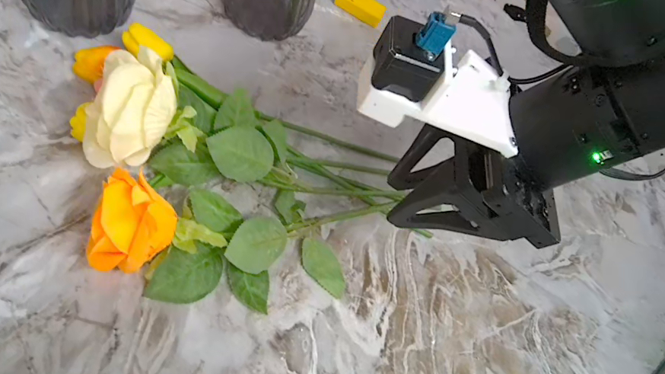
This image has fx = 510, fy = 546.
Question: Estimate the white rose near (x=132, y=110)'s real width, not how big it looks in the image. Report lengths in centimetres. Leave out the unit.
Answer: 5.2

